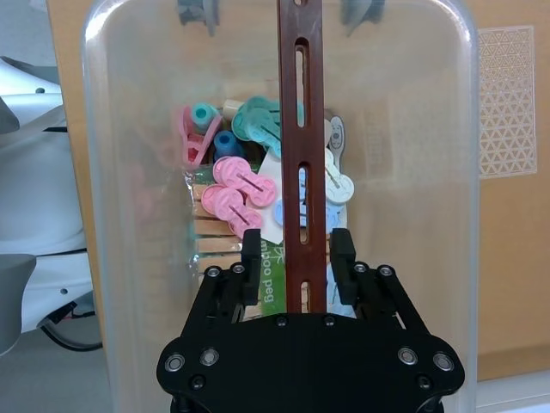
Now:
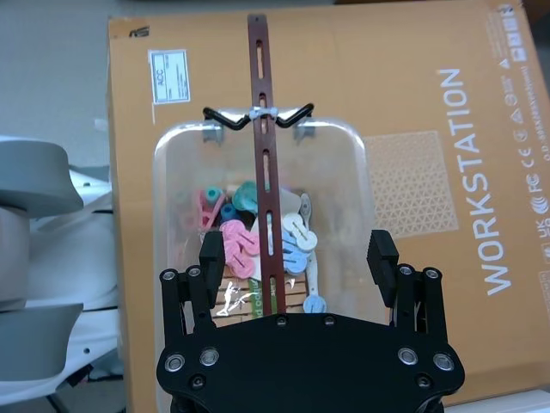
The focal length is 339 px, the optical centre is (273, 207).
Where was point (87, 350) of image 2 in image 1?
[64, 291]
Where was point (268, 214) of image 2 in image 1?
[302, 168]
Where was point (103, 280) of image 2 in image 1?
[71, 219]
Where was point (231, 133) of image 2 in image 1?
[232, 5]
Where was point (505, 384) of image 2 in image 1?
out of view
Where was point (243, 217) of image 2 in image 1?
[247, 150]
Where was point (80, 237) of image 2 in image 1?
[31, 163]
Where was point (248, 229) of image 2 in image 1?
[255, 169]
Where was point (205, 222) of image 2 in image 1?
[192, 156]
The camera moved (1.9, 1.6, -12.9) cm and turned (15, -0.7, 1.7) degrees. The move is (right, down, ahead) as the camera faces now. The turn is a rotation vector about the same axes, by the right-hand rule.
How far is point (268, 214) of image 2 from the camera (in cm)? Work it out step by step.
In image 1: (302, 168)
Lens distortion: small
Without the rotation = (302, 168) rotated by (-15, 0.7, -1.7) degrees = (306, 256)
Shift in y = 256 - 214 = 42 px
Pixels from centre = 256 - 207 = 49 px
Depth = (focal length * move down - pixels from centre * move ahead) / shift = (339 * 1.6 - 49 * (-12.9)) / 42 = (542.4 - (-632.1)) / 42 = 1174.5 / 42 = 28.0 cm
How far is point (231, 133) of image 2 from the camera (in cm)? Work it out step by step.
In image 1: (232, 5)
Lens distortion: small
Without the rotation = (232, 5) rotated by (-15, 0.7, -1.7) degrees = (236, 112)
Shift in y = 112 - 133 = -21 px
Pixels from centre = 112 - 207 = -95 px
Depth = (focal length * move down - pixels from centre * move ahead) / shift = (339 * 1.6 - (-95) * (-12.9)) / (-21) = (542.4 - 1225.5) / (-21) = -683.1 / (-21) = 32.5 cm
